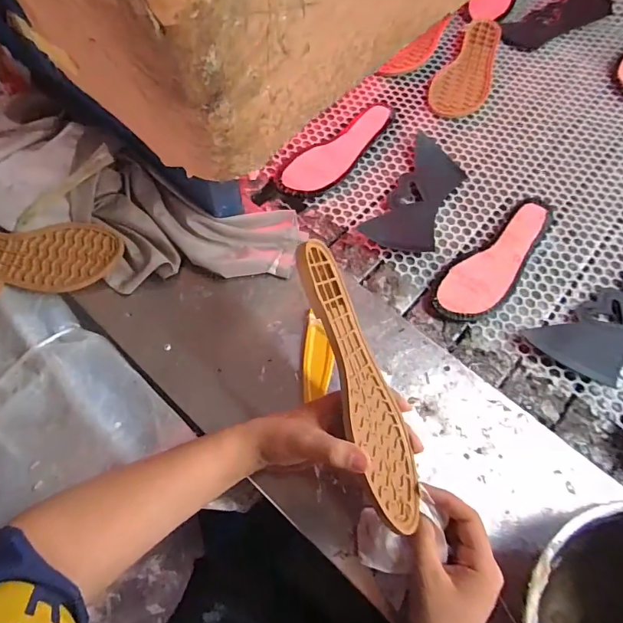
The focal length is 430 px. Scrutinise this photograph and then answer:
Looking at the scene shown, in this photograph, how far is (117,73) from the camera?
0.383 meters

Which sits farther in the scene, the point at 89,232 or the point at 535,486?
the point at 89,232

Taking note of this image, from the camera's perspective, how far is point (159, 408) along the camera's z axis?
1.429 ft

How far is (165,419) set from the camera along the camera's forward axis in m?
0.430

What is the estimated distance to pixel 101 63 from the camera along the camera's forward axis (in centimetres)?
39.5

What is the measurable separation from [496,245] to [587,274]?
118 mm

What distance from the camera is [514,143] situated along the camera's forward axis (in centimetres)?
64.9

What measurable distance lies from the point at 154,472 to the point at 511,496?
32.8 cm

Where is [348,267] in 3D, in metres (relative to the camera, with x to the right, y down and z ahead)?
(0.046, -0.057, 0.543)

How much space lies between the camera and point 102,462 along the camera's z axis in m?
0.408

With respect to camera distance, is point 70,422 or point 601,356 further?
point 601,356

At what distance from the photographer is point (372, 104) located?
667 mm

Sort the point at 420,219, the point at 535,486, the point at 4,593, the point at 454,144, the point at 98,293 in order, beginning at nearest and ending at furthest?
1. the point at 4,593
2. the point at 535,486
3. the point at 98,293
4. the point at 420,219
5. the point at 454,144

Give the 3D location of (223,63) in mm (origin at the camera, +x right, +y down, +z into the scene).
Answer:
(-69, -194, 328)

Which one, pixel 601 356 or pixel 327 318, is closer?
pixel 327 318

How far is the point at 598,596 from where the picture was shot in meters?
0.360

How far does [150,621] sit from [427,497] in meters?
0.498

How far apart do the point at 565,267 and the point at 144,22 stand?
0.535 m

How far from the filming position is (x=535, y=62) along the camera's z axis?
719 millimetres

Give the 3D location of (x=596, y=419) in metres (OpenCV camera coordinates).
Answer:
(0.305, 0.115, 0.477)

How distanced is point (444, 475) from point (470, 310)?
19.4 cm

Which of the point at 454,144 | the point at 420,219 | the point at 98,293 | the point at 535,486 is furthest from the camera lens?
the point at 454,144

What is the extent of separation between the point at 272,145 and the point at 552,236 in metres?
0.390
